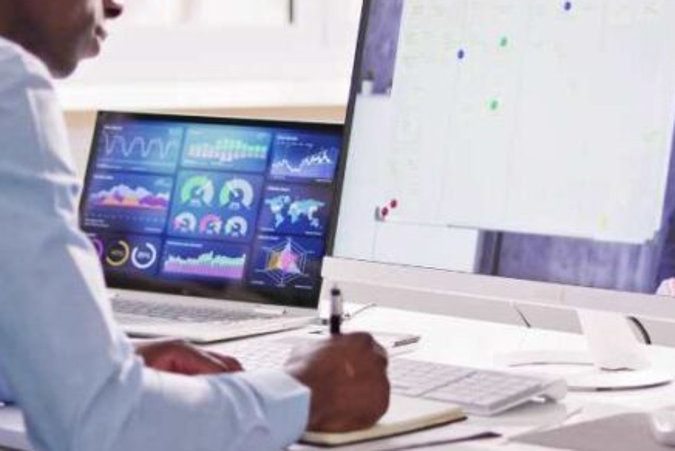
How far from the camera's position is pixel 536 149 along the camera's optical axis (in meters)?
2.30

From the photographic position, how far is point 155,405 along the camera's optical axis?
67.3 inches

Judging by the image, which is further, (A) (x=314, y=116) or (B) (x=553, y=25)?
(A) (x=314, y=116)

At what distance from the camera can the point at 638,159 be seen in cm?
222

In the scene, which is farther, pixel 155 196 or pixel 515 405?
pixel 155 196

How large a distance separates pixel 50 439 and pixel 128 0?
328 centimetres

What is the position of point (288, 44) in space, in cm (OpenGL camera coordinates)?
(-11, 42, -503)

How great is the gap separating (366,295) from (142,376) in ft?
6.06

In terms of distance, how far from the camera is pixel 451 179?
2.38 m

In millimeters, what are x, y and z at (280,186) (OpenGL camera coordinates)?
(-68, 47, -2593)

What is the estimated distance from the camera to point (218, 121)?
2.65 metres

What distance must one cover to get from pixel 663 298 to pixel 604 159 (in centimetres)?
16

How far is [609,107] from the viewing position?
7.37 feet

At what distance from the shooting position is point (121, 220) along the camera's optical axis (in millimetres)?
2695

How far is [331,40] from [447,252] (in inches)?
108

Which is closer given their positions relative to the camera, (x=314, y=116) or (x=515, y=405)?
(x=515, y=405)

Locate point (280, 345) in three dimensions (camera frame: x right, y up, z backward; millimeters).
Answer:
(-62, -129, -2349)

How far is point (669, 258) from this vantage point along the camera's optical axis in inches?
85.7

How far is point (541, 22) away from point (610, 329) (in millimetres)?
360

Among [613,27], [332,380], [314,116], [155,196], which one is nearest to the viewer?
[332,380]

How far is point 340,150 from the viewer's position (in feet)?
8.21

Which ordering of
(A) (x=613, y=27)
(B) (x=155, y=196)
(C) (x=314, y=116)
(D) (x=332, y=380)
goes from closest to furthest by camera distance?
(D) (x=332, y=380), (A) (x=613, y=27), (B) (x=155, y=196), (C) (x=314, y=116)

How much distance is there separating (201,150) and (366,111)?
27cm
